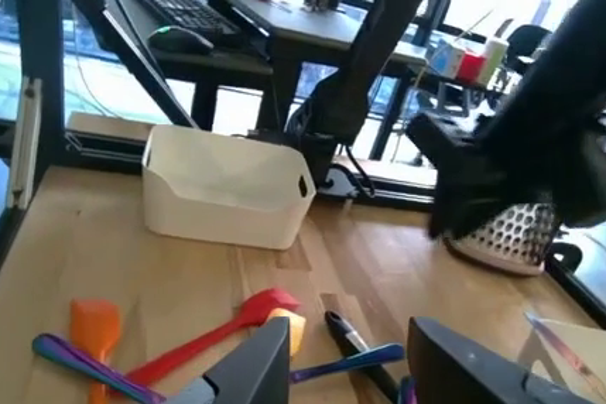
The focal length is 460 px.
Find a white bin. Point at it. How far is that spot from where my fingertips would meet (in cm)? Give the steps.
Where the fingertips would meet: pixel (356, 331), depth ≈ 10.9 cm
White bin: pixel (226, 187), depth ≈ 62.8 cm
Forward = object depth - fingertip depth = 62.8 - 10.9 = 51.9 cm
Right of the fingertips ≈ -12.8 cm
Down from the fingertips ≈ -11.0 cm
Straight-line distance = √(forward² + right² + down²) = √(51.9² + (-12.8)² + (-11.0)²) = 54.6 cm
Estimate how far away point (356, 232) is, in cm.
66.1
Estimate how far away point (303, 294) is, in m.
0.514
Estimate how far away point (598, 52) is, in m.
0.263
